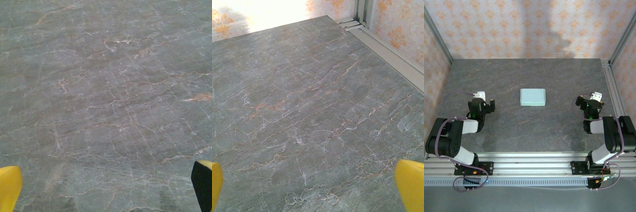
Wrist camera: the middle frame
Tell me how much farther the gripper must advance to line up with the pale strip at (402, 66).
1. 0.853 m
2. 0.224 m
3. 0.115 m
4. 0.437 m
2. 0.224 m
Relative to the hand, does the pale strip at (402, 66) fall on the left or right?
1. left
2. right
2. right
